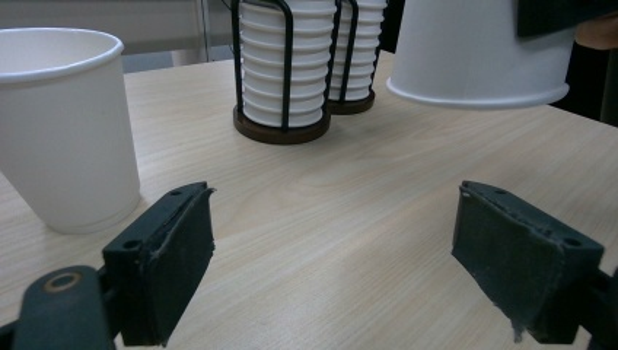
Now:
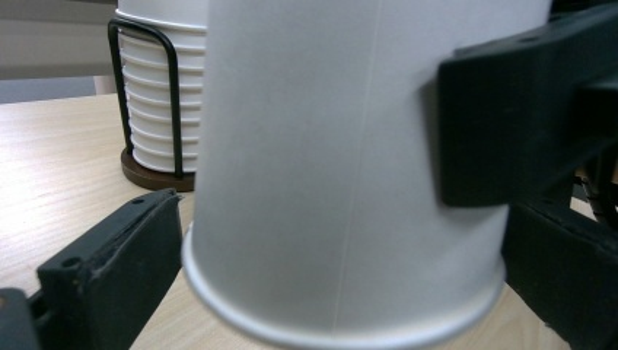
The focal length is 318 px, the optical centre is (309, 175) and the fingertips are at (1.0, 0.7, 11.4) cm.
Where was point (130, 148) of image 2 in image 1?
[240, 106]
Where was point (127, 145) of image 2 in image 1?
[238, 103]
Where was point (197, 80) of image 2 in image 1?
[308, 42]
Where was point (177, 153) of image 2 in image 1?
[284, 110]
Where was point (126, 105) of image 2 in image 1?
[240, 68]
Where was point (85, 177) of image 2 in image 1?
[205, 131]
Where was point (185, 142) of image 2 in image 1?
[293, 99]
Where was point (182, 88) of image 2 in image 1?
[295, 49]
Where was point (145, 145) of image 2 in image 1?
[256, 102]
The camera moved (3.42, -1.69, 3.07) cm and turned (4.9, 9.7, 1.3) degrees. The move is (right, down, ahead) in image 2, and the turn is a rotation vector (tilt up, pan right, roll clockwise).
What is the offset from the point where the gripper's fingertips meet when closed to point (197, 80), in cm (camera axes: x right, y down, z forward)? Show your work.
Same point in image 1: (308, 42)
Lens distortion: small
With the camera's turn undone = (308, 42) rotated by (-4.9, -9.7, -1.3) degrees = (252, 72)
Parallax in x = 252 - 197 = 55 px
Pixels from centre = 252 - 309 = -57 px
Depth = (focal length · move right - pixels from centre · move ahead) / parallax = (318 · 3.42 - (-57) · 3.07) / 55 = (1087.56 - (-174.99)) / 55 = 1262.55 / 55 = 23.0 cm
Right of the camera = (x - centre x) · depth / focal length = (197 - 309) · 23.0 / 318 = -8.1 cm
Down from the camera = (y - centre y) · depth / focal length = (80 - 175) · 23.0 / 318 = -6.9 cm
Offset = (right, down, depth) - fingertips = (-8.1, -6.9, 23.0) - (1.0, 0.7, 11.4) = (-9.1, -7.6, 11.6) cm
Is that point where the fingertips would close? no
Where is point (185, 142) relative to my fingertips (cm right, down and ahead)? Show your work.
Same point in image 1: (293, 99)
Lens distortion: small
With the camera's turn undone = (293, 99) rotated by (-4.9, -9.7, -1.3) degrees = (237, 127)
Parallax in x = 237 - 185 = 52 px
Pixels from centre = 237 - 309 = -72 px
Depth = (focal length · move right - pixels from centre · move ahead) / parallax = (318 · 3.42 - (-72) · 3.07) / 52 = (1087.56 - (-221.04)) / 52 = 1308.6 / 52 = 25.2 cm
Right of the camera = (x - centre x) · depth / focal length = (185 - 309) · 25.2 / 318 = -9.8 cm
Down from the camera = (y - centre y) · depth / focal length = (142 - 175) · 25.2 / 318 = -2.6 cm
Offset = (right, down, depth) - fingertips = (-9.8, -2.6, 25.2) - (1.0, 0.7, 11.4) = (-10.8, -3.3, 13.8) cm
Is that point where the fingertips would close? no
